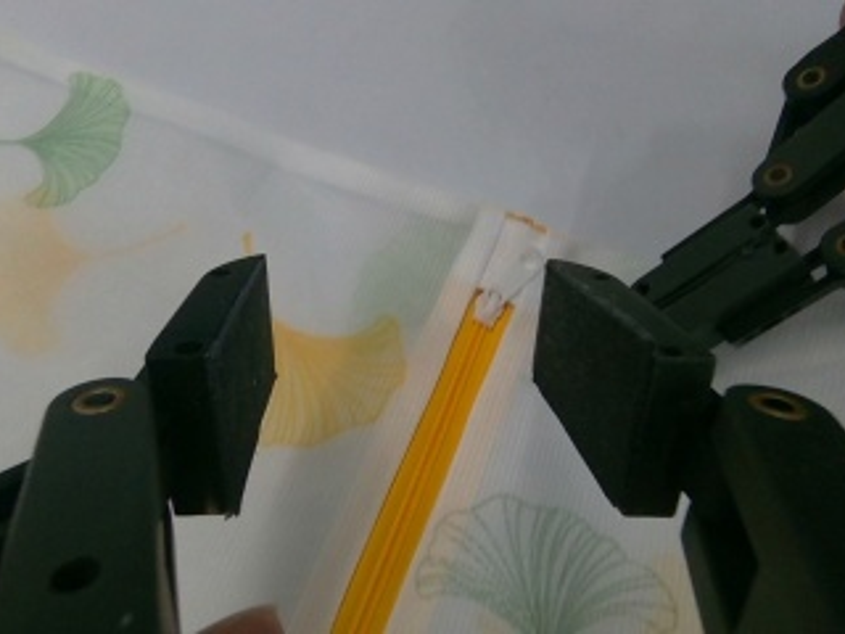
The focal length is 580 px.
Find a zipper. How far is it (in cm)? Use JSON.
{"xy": [516, 260], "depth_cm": 16.4}
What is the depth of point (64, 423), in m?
0.069
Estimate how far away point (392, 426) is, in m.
0.144
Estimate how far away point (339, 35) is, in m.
0.213
